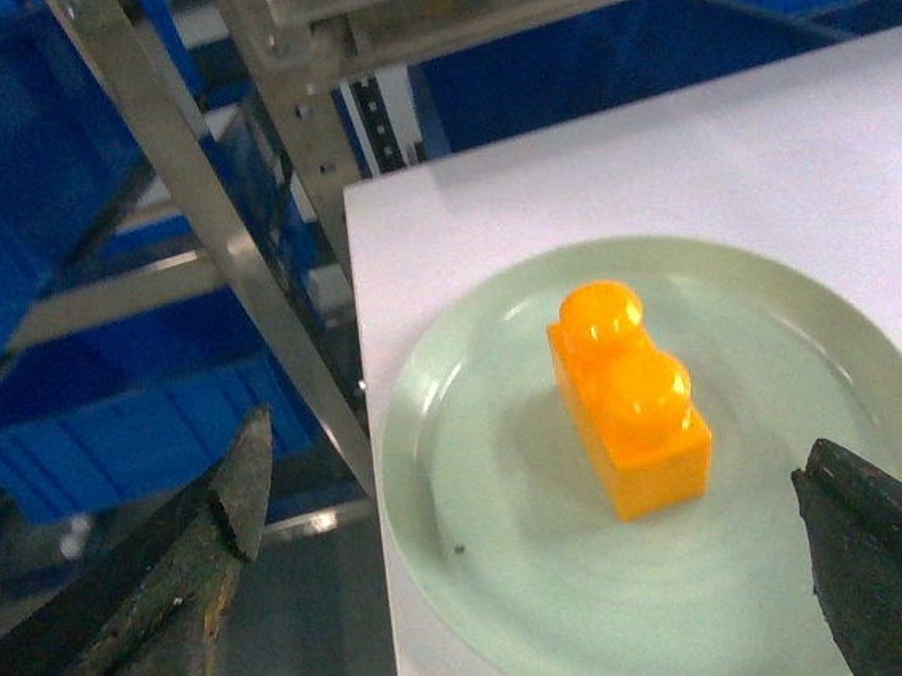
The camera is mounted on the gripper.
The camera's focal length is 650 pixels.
**How do I get my jaws over to the green plate? Need all three directions. In centimetres, please. Leave out the unit. Count right and down and forward as positive.**
(+5.7, +10.2, +5.2)

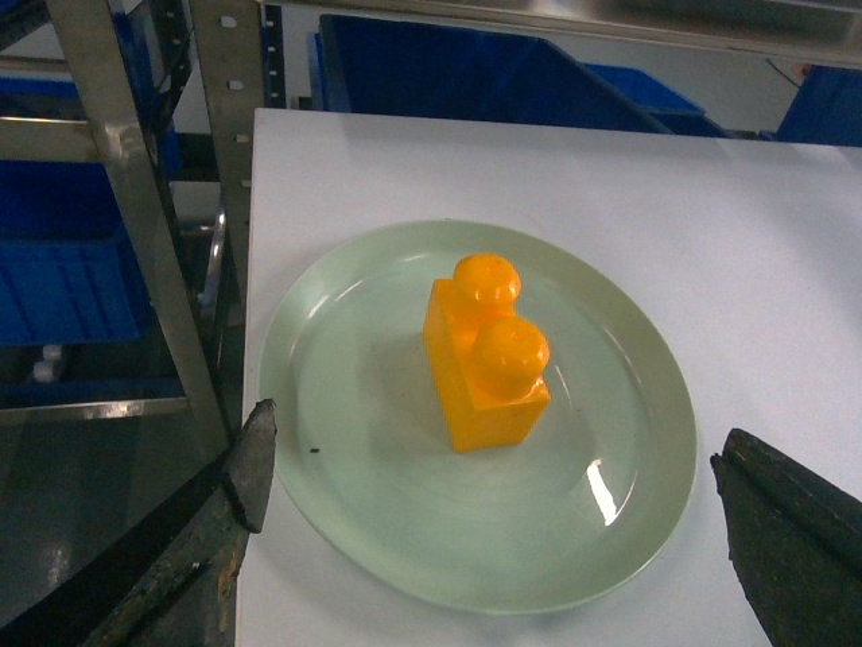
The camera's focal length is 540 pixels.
**How do I get my jaws over to the green plate? Need all three directions. In centimetres, please. Leave out the unit. Positive means right and down and forward.**
(+2.7, +9.9, +6.7)

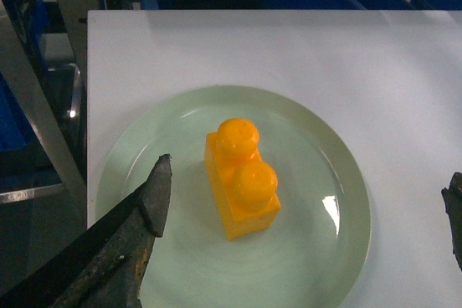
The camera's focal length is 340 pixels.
**How do I get my jaws over to the pale green plate? Need all three directions. In centimetres, please. Leave out the unit. Count right and down and forward as positive.**
(+1.1, +12.9, +6.7)

